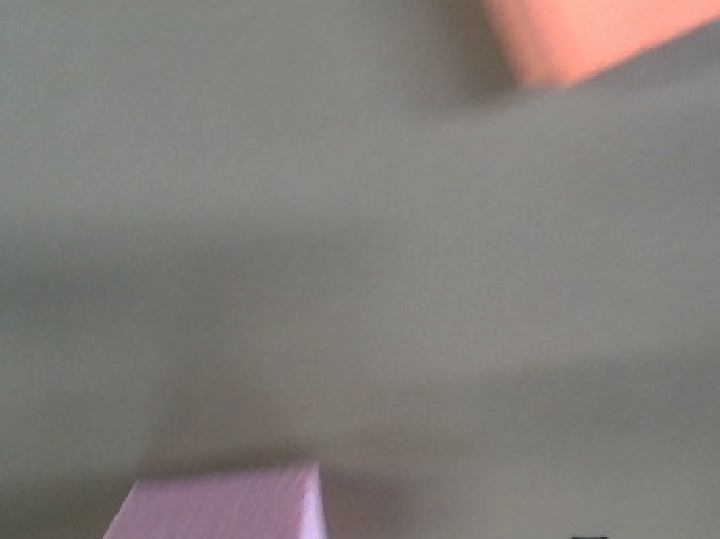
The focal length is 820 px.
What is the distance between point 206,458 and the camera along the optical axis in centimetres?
26.6

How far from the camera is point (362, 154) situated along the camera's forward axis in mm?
245

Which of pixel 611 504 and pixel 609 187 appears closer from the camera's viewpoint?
pixel 609 187

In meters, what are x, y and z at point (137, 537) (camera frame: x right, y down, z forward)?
(-0.062, 0.076, 0.231)

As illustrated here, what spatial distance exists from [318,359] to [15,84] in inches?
4.86

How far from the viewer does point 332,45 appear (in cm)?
23.9

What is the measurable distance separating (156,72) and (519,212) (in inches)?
4.60

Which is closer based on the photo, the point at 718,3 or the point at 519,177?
the point at 718,3

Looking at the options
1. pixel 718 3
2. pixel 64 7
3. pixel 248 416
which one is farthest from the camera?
pixel 248 416

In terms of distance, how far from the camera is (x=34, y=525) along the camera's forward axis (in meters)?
0.27

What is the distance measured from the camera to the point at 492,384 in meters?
0.26

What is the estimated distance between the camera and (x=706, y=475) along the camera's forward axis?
0.867 feet

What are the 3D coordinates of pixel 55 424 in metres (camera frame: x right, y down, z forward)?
(-0.098, 0.050, 0.266)

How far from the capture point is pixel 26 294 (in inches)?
10.11

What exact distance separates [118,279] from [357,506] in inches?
4.19

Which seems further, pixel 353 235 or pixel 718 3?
pixel 353 235

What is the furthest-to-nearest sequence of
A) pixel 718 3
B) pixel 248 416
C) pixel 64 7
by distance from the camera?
1. pixel 248 416
2. pixel 64 7
3. pixel 718 3

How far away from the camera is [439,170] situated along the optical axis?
24.6 centimetres

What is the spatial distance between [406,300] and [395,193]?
3.4 centimetres

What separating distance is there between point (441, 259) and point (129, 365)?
0.10m

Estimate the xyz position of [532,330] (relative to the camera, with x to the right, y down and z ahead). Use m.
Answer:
(0.055, 0.019, 0.256)

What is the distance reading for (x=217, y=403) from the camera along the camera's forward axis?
263 millimetres
